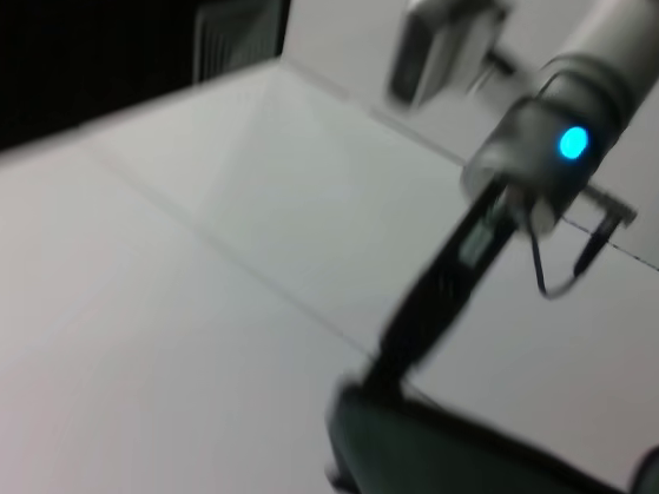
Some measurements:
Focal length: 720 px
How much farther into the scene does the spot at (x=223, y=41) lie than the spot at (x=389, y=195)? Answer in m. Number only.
1.41
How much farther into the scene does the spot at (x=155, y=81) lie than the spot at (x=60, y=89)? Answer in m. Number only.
0.28
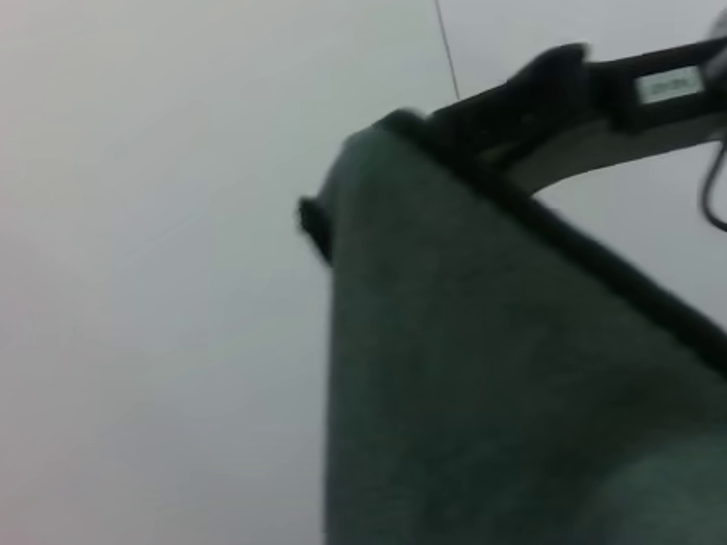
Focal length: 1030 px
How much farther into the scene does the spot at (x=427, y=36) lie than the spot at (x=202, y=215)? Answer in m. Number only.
0.11
